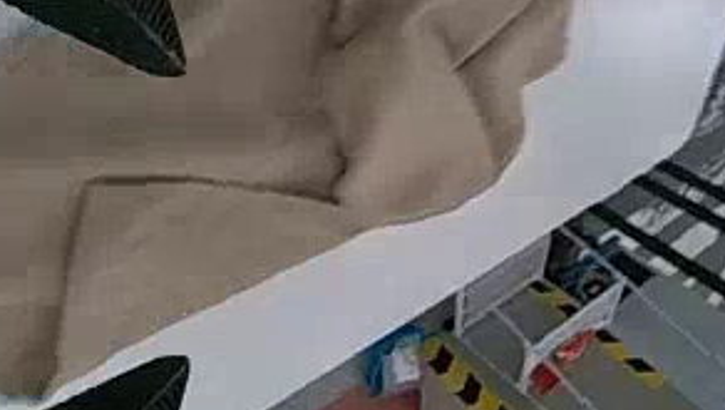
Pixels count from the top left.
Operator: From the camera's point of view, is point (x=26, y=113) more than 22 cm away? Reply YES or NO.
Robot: YES.
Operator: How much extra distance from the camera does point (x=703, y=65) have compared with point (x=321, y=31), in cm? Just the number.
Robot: 39.0
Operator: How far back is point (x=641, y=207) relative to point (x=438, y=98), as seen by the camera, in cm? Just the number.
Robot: 273.7
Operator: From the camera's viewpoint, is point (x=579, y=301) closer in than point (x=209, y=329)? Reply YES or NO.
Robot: NO.
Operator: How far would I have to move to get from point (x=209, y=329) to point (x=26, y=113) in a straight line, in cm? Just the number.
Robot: 23.3
